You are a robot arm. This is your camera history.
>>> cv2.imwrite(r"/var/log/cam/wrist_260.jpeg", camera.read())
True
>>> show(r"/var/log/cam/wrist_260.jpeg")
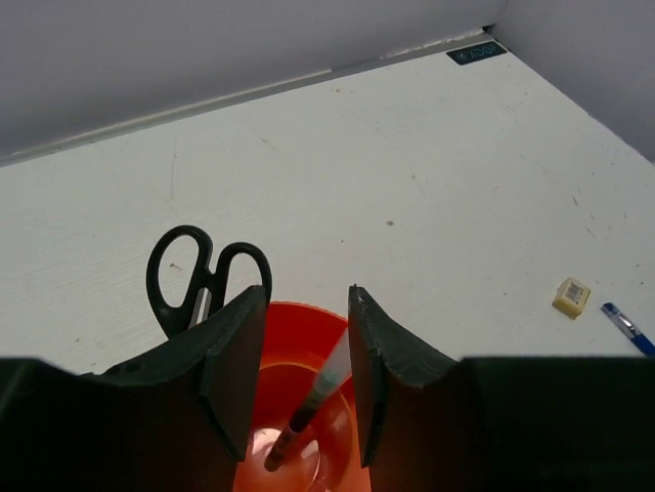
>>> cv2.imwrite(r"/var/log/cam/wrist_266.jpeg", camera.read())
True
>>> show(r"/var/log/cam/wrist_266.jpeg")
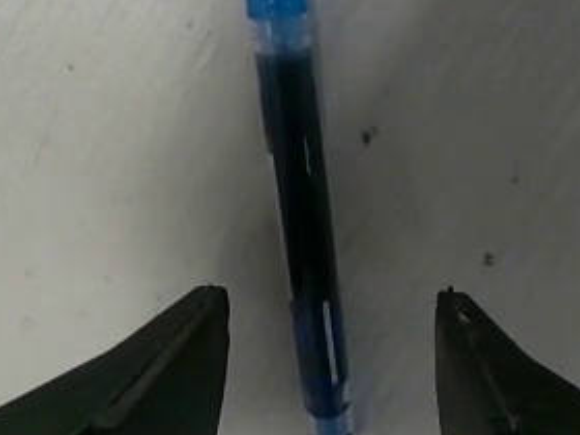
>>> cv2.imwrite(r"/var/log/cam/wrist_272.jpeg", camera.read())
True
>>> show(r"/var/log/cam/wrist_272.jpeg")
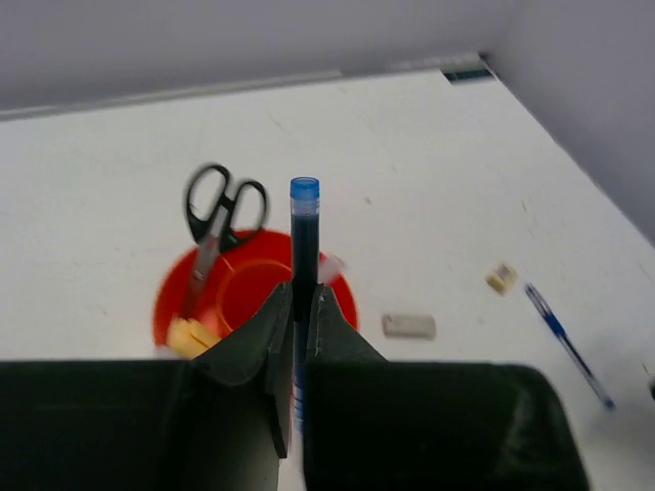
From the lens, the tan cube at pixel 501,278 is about 46.8 cm away.
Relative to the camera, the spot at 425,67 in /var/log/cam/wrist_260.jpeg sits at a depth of 55.9 cm.
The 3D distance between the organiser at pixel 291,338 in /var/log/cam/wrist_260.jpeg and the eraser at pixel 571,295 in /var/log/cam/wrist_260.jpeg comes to 28.1 cm.
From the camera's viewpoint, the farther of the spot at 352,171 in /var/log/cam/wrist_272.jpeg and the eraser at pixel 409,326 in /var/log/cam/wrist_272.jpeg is the spot at 352,171 in /var/log/cam/wrist_272.jpeg.
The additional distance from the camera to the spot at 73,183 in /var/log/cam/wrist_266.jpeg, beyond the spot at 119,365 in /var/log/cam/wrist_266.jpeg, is 4.2 cm.
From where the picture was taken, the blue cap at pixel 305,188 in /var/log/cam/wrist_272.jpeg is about 12.9 cm away.
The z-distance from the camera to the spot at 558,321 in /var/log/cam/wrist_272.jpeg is 46.6 cm.
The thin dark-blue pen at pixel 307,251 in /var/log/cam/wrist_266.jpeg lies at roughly 14.8 cm from the camera.
